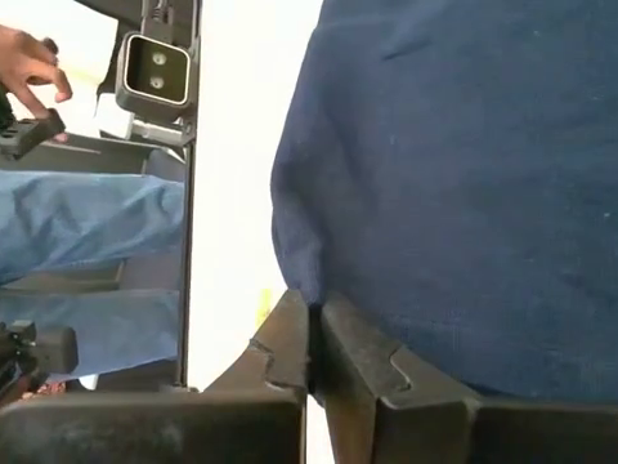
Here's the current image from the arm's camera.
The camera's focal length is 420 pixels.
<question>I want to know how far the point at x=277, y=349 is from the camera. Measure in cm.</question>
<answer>about 7.0 centimetres</answer>
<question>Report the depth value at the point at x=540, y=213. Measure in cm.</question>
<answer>about 10.8 centimetres</answer>
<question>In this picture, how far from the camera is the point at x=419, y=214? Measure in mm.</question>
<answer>about 130 millimetres</answer>
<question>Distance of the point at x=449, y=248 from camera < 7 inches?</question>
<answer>yes</answer>
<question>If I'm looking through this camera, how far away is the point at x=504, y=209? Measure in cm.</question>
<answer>about 11.5 centimetres</answer>
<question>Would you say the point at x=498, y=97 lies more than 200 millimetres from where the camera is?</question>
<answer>no</answer>
